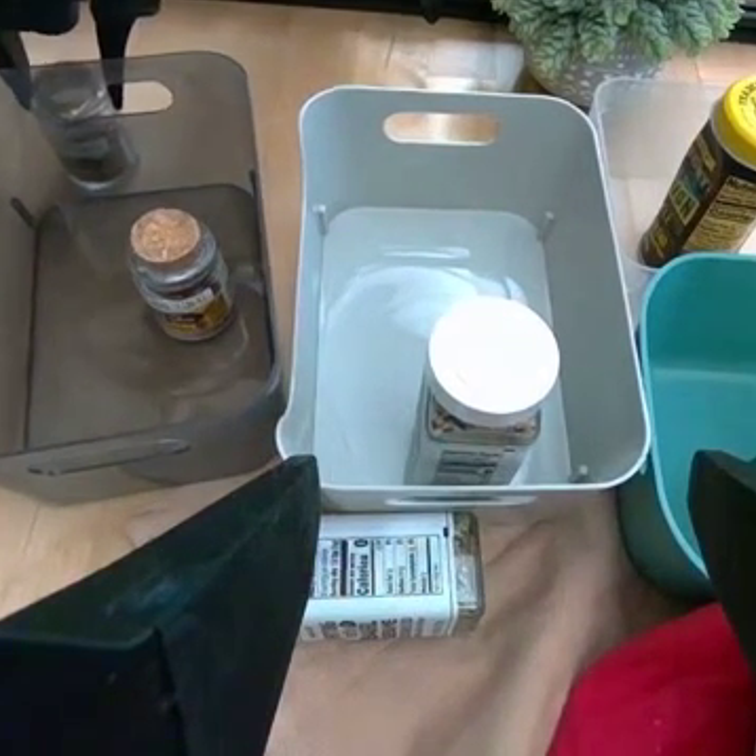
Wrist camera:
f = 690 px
> If you cut the photo in half but wanted to keep the part of the red cloth at 668,693, which half would you keep, left or right?
Right.
> In a sideways sweep starting at the far left edge of the camera view, does the gripper line up with the yellow-lid jar at 729,167 before or after its current spot?
After.
> If we keep only the pixel columns to the right of the yellow-lid jar at 729,167's center, is the white-lid jar at 486,393's center kept?
No.
> To reach the red cloth at 668,693 from the image centre, should the gripper move towards or away from the image's right edge?
Towards.
